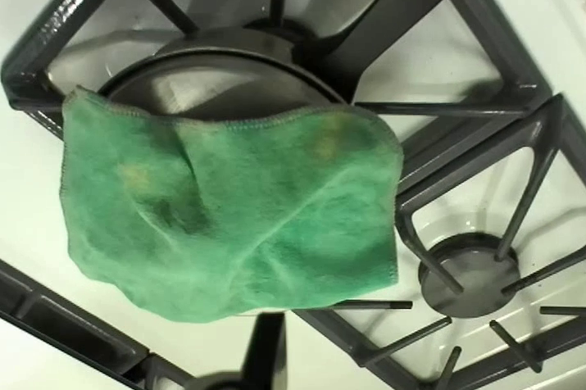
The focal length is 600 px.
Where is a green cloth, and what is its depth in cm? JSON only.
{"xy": [230, 211], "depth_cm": 28.0}
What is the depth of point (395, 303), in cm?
48.3
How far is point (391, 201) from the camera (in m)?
0.315
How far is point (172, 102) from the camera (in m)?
0.280
